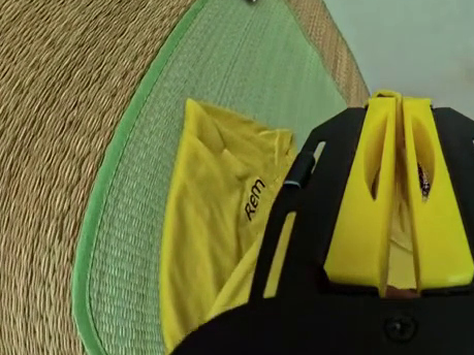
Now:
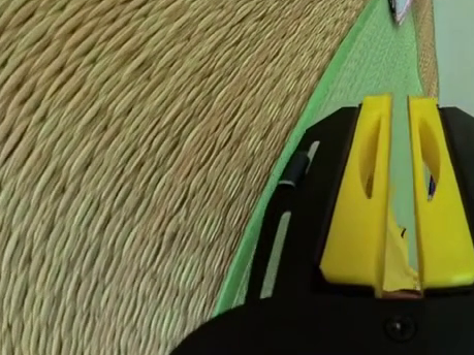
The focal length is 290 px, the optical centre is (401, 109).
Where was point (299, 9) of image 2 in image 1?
[136, 6]
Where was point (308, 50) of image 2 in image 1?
[148, 28]
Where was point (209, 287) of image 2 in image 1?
[93, 160]
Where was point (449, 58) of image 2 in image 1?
[349, 23]
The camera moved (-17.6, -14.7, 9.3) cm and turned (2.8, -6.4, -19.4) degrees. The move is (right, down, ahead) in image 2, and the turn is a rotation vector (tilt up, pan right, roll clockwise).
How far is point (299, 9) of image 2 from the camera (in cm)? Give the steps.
Match in image 1: (136, 6)
Lens distortion: too large to triangulate
Depth by eye ~ 23.4 cm
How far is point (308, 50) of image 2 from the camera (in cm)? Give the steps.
Match in image 1: (148, 28)
Lens distortion: too large to triangulate
Depth by eye ~ 25.3 cm
